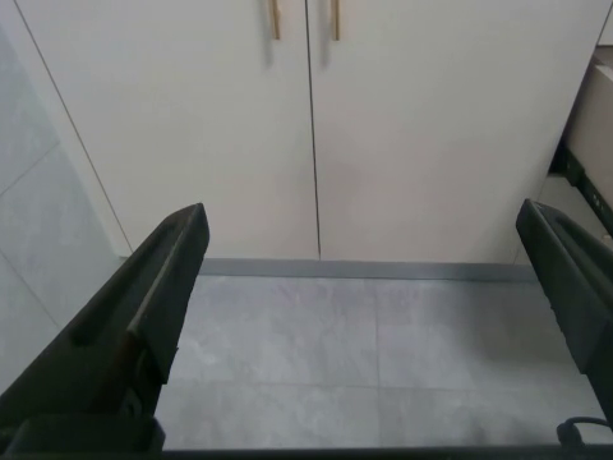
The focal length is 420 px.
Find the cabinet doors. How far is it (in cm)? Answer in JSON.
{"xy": [439, 115], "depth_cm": 61.5}
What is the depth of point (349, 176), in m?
0.695
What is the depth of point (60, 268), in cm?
68.6
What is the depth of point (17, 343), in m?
0.603
